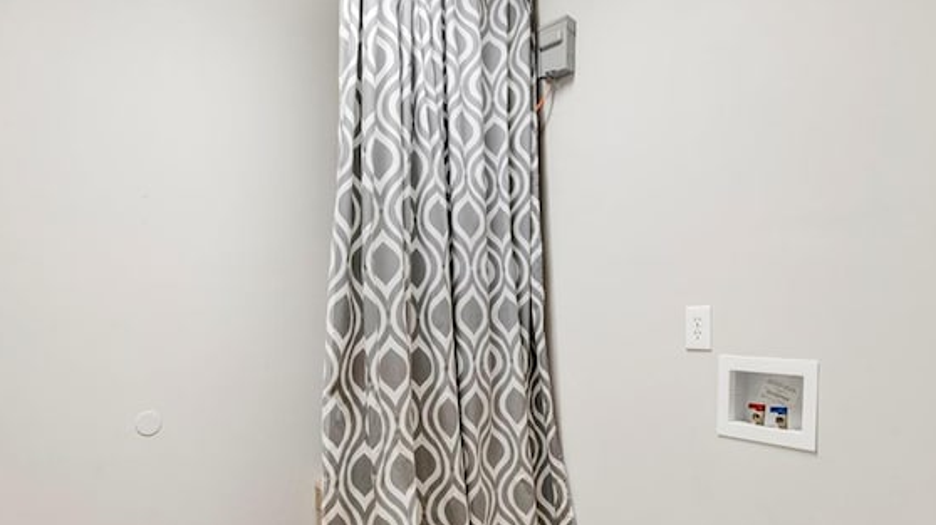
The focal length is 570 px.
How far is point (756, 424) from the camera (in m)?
1.312
